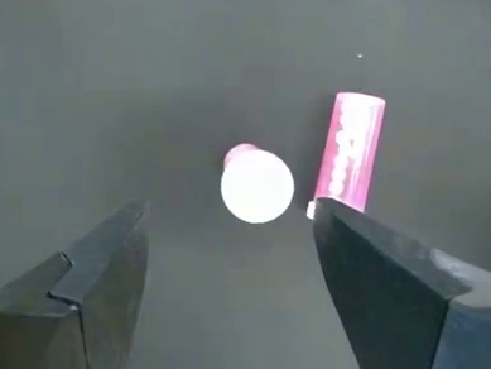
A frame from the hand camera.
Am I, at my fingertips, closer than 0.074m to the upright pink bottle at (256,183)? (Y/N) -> Y.
